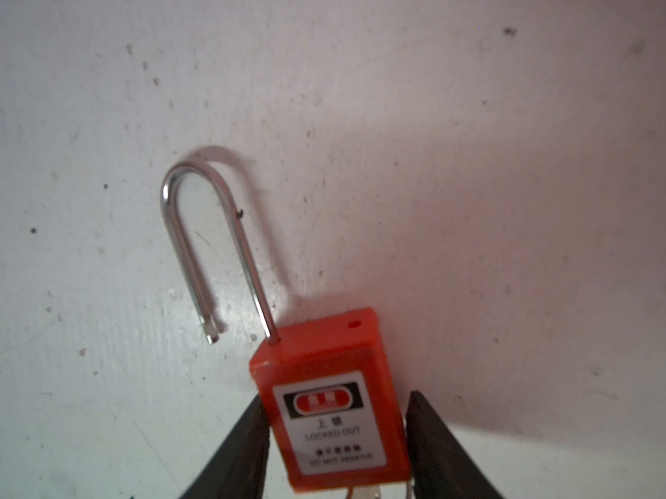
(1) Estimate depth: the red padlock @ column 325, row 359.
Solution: 7.8 centimeters
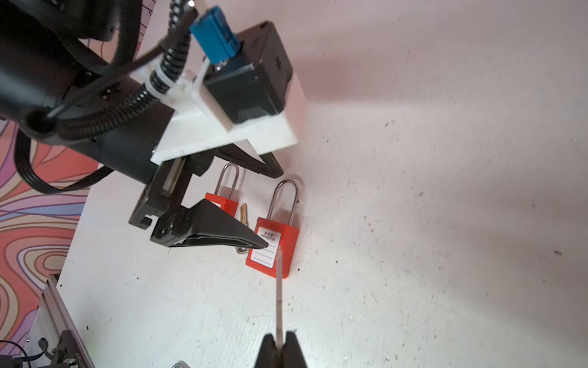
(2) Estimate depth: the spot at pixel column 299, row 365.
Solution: 7.2 centimeters
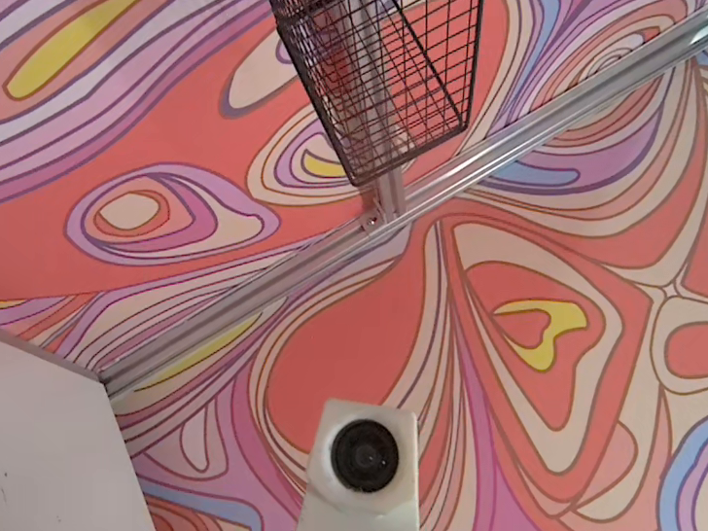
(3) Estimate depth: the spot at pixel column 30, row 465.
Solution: 56.3 centimeters
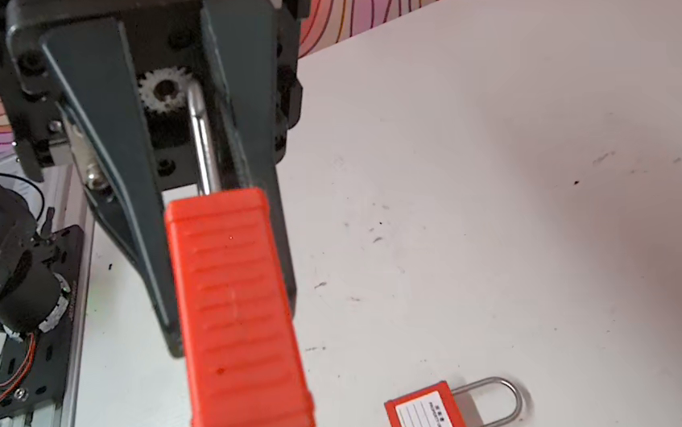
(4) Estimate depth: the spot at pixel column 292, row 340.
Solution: 9.6 centimeters
